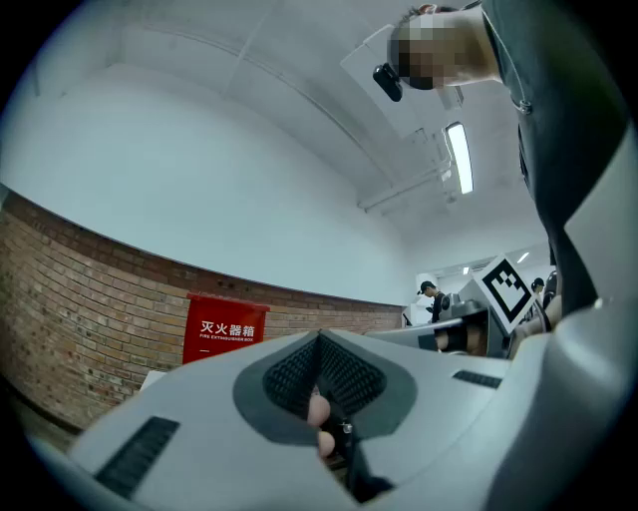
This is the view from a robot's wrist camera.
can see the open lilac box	NO.
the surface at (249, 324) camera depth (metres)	0.591
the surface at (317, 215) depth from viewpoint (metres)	1.477
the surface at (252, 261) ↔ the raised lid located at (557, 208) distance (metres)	No raised lid in this image.
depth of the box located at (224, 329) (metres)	0.519
